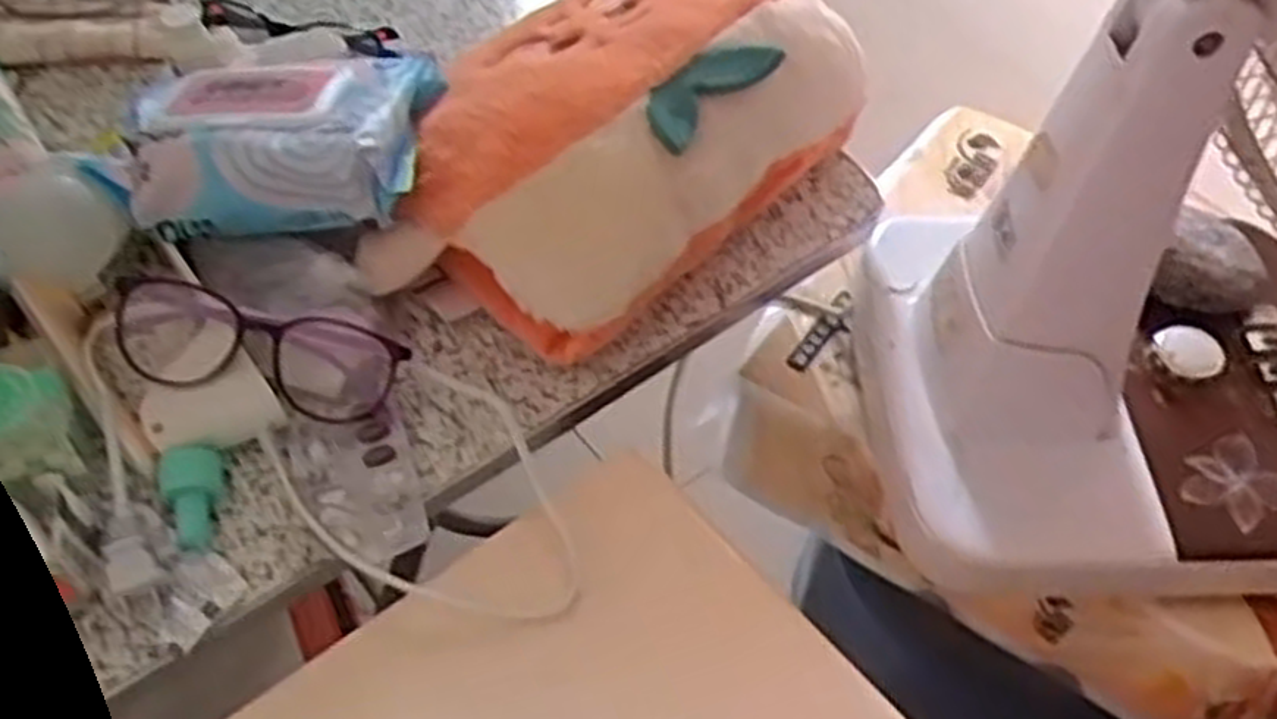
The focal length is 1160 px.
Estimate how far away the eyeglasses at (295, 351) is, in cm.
56.5
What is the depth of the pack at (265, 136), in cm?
59.0
